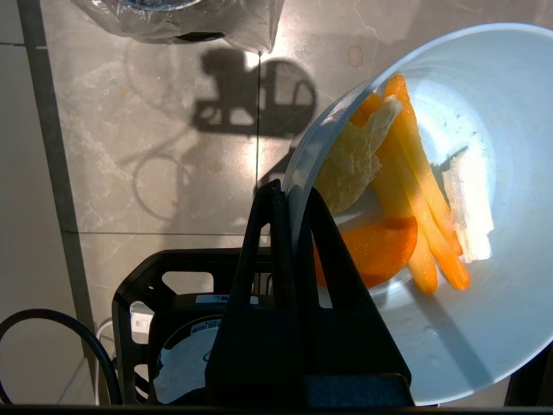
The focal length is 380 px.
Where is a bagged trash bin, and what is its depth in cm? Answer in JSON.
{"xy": [240, 21], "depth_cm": 44.8}
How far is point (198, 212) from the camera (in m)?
0.764
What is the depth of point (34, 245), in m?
0.592
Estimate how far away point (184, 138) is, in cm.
70.5
